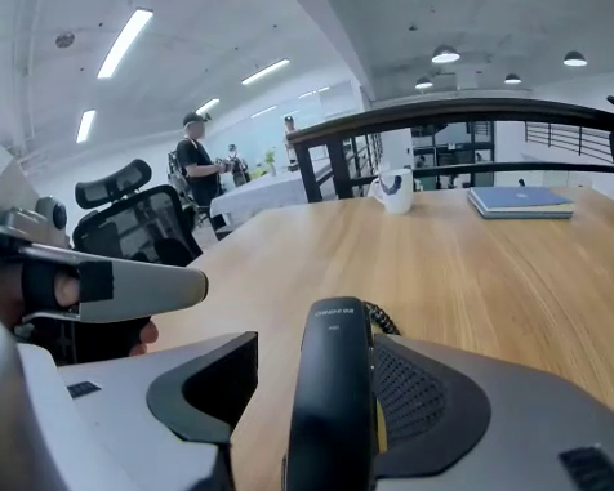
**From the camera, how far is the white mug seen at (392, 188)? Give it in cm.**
38

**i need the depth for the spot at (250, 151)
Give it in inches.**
186

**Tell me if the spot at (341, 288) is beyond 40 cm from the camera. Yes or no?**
No

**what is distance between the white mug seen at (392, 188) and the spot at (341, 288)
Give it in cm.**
26

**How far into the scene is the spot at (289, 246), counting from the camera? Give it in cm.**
42

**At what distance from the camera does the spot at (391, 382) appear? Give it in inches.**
3

